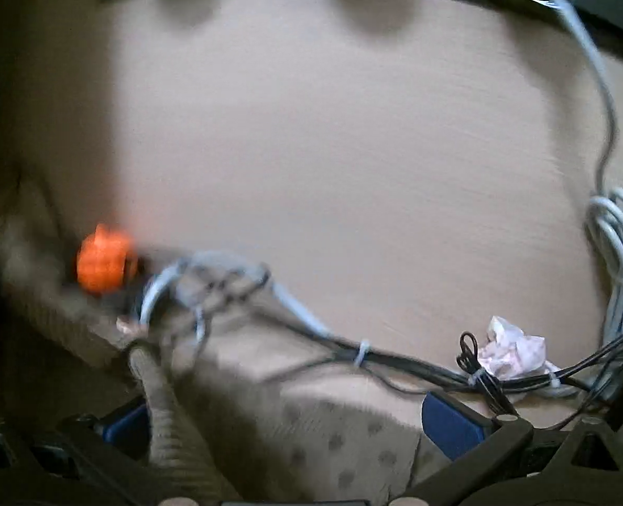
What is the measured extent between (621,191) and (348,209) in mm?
200

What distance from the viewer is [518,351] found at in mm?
255

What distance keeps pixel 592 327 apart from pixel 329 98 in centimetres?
26.8

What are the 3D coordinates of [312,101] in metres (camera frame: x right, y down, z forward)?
(0.001, -0.108, 0.266)

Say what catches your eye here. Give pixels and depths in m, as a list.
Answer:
- spotted garment (330,450): 0.180 m
- worktop (340,156): 0.274 m

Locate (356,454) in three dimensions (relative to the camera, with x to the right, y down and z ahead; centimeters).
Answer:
(2.3, 10.0, 17.8)

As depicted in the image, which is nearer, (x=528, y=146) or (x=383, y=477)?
(x=383, y=477)

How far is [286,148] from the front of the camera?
0.925 feet

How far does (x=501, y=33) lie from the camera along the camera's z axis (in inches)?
8.42

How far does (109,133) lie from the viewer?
12.38 inches

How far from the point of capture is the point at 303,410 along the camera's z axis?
200 millimetres

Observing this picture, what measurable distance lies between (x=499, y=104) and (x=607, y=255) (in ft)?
0.43

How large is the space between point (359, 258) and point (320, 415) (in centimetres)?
13.0

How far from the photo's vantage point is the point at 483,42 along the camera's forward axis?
0.722ft

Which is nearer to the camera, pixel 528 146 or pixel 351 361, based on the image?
pixel 528 146

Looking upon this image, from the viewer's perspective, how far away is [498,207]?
0.838 ft

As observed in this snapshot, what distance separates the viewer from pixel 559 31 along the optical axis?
198 millimetres

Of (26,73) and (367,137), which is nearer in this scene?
(367,137)
